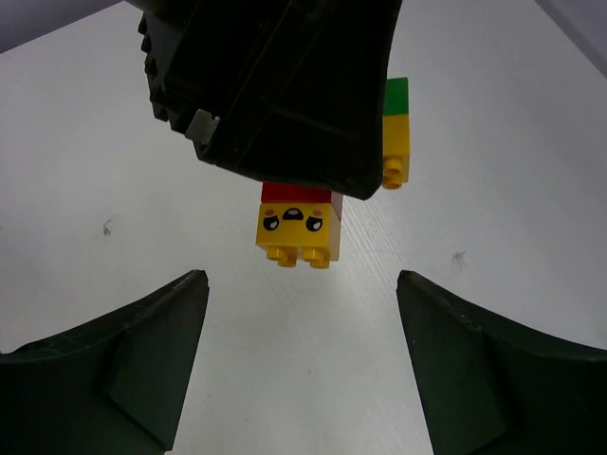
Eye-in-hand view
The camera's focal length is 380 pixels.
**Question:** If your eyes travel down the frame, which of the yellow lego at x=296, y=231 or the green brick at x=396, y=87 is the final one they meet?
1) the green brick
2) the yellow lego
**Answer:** 2

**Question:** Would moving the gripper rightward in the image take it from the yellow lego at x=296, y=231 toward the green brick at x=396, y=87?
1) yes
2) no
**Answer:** 1

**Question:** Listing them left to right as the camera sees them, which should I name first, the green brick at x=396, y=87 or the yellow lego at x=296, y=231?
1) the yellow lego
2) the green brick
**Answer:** 1

